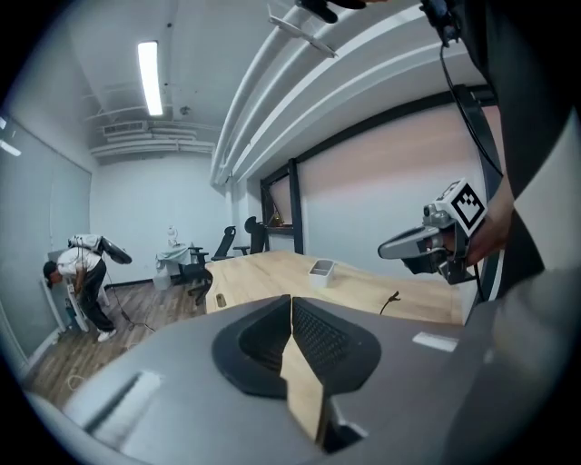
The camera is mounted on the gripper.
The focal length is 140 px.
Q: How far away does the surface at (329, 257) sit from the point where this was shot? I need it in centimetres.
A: About 142.3 cm from the camera.
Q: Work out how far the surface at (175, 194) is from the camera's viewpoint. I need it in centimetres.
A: Close to 236.3 cm.
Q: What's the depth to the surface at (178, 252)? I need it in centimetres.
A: 207.3 cm, roughly.
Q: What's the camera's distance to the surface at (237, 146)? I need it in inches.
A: The depth is 59.0 in.
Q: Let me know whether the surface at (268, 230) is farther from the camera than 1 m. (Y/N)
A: Y
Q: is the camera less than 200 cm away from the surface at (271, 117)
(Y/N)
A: Y
